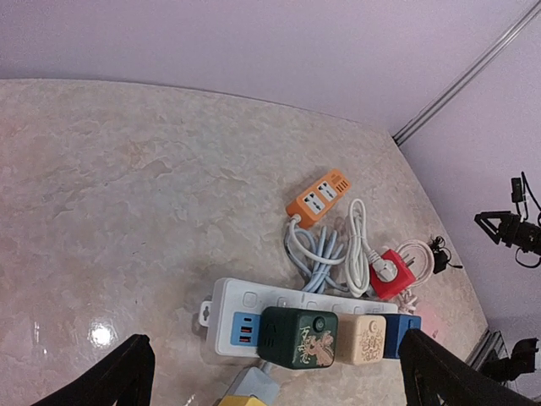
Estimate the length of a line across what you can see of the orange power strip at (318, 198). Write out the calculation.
Physical size ≈ 4.8 cm
Edges: (308, 188), (329, 208)
Apparent size = √((329 - 308)² + (208 - 188)²) = 29 px
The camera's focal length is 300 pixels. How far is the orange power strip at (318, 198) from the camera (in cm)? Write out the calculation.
Depth = focal length × physical size / apparent size = 300 × 4.8 / 29 = 49.7 cm
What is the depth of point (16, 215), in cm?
25.5
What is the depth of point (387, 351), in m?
0.326
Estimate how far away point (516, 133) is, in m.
0.650
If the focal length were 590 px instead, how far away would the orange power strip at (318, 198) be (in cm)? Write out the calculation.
Depth = focal length × physical size / apparent size = 590 × 4.8 / 29 = 97.7 cm
